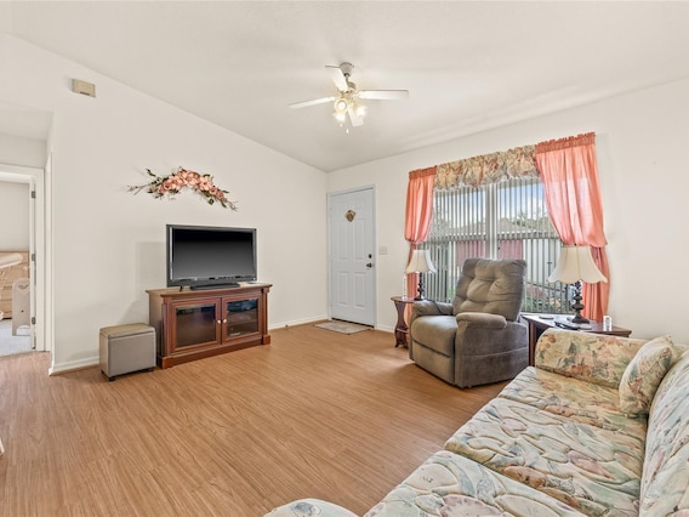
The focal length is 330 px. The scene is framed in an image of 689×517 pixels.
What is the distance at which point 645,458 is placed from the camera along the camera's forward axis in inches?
39.5

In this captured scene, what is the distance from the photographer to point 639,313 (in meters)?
2.83

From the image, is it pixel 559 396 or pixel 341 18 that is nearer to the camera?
pixel 559 396

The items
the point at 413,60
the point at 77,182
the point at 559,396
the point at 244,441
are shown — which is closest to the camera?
the point at 559,396

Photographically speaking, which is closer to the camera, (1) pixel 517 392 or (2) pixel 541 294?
(1) pixel 517 392

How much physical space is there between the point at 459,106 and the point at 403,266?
209 centimetres

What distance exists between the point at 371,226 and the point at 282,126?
184cm

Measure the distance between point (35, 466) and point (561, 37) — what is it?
13.7 ft

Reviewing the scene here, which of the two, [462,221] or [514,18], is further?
[462,221]

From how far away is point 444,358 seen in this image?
2.81m

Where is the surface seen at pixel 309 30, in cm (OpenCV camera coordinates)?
(-26, -175, 255)

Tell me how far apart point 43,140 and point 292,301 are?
366cm

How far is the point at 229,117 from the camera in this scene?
4112 millimetres

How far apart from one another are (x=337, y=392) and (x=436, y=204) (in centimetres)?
267

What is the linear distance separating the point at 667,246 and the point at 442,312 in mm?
1943

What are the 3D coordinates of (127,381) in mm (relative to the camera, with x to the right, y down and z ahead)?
(-1933, 1102, 3010)

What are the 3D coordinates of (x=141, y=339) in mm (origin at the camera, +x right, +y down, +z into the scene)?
(-1931, 769, 3201)

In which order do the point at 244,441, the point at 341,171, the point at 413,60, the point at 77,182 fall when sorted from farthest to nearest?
the point at 341,171 > the point at 77,182 > the point at 413,60 > the point at 244,441

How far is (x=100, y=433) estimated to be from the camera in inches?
84.4

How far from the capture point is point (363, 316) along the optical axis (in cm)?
510

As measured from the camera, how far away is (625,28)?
2144 millimetres

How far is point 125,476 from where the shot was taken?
5.72 ft

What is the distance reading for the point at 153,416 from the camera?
2359 mm
